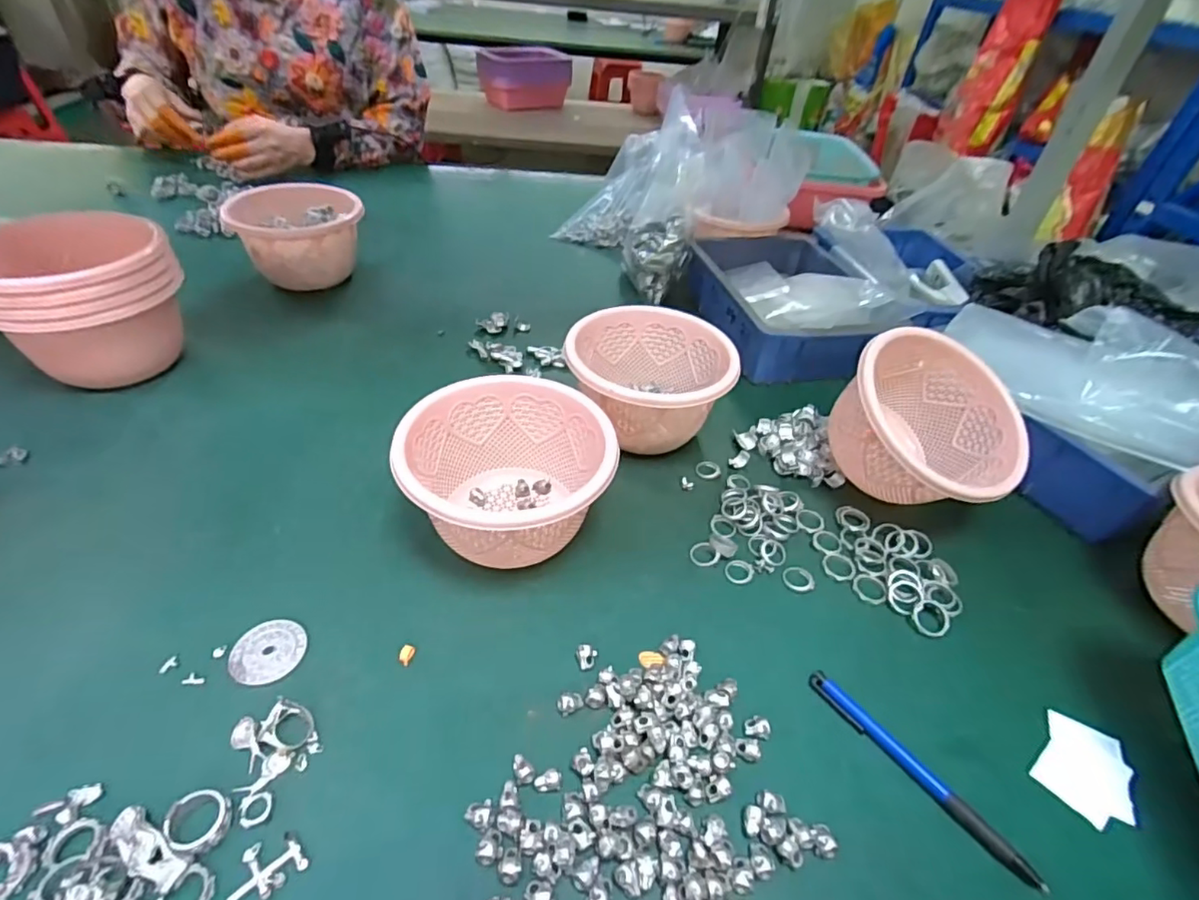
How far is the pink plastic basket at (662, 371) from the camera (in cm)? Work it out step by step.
Edge pixels: (567, 366), (740, 366)
Physical size ≈ 16.2 cm
Size in the image = 740 - 567 = 173 px
Focal length ≈ 560 px
Depth = focal length * physical size / size in the image = 560 * 16.2 / 173 = 52.4 cm
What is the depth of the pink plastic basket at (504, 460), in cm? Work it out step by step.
Edge pixels: (388, 460), (619, 460)
Physical size ≈ 17.3 cm
Size in the image = 619 - 388 = 231 px
Depth = focal length * physical size / size in the image = 560 * 17.3 / 231 = 41.9 cm
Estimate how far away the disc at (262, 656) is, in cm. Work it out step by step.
Edge pixels: (229, 652), (306, 652)
Physical size ≈ 4.8 cm
Size in the image = 306 - 229 = 77 px
Depth = focal length * physical size / size in the image = 560 * 4.8 / 77 = 34.9 cm
